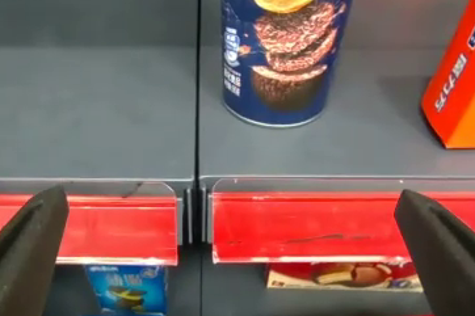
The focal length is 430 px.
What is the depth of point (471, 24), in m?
0.203
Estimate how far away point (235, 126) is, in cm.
25.5
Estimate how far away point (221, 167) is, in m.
0.234
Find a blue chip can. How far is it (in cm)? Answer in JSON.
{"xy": [282, 26], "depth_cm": 20.7}
